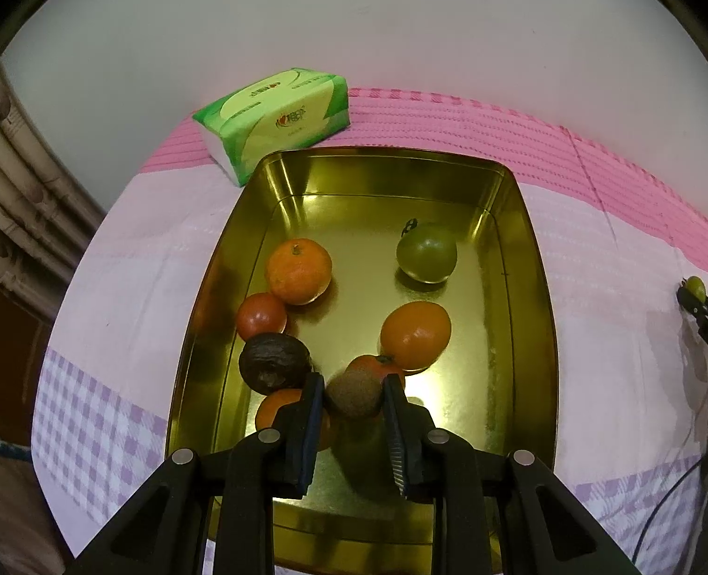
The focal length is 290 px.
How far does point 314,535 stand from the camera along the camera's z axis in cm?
11.2

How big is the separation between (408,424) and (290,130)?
9.69 inches

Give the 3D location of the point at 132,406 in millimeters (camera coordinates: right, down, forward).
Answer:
(-160, 83, 149)

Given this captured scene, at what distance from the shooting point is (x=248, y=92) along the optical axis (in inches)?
8.51

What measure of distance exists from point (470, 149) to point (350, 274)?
0.18 m

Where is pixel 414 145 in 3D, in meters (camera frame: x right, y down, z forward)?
(0.057, -0.136, 0.246)

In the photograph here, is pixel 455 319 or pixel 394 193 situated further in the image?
pixel 394 193

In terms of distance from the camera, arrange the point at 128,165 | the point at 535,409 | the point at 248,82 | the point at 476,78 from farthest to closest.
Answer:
the point at 128,165
the point at 248,82
the point at 476,78
the point at 535,409

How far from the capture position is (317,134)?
25.1 centimetres

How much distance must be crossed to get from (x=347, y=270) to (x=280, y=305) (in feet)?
0.17

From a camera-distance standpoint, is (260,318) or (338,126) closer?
(260,318)

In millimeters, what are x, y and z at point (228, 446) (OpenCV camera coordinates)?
(-73, 92, 138)

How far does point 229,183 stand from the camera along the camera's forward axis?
244 millimetres

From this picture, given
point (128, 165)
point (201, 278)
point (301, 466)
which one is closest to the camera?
point (301, 466)

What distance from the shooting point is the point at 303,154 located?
185 millimetres

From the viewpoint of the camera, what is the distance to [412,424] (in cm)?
8.1

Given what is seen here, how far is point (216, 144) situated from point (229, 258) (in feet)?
0.44

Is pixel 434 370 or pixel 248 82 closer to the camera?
pixel 434 370

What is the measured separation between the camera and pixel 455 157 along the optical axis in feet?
0.55

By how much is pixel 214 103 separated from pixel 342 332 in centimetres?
25.3

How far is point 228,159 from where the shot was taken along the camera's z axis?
0.704ft

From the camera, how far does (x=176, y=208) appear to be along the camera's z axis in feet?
0.78

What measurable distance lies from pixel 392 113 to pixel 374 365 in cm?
28.2
